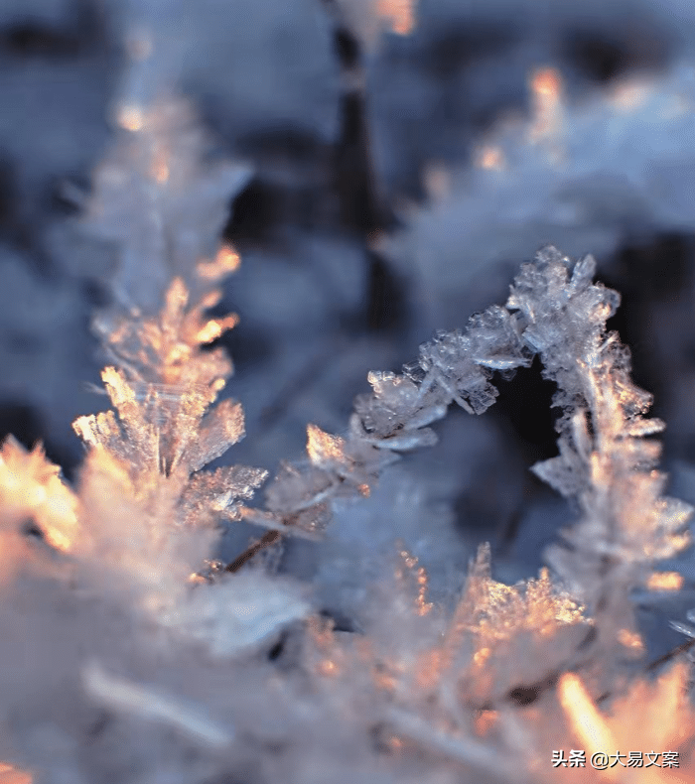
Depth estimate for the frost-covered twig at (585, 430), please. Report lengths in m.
0.054 metres

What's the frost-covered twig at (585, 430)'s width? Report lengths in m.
0.018 metres

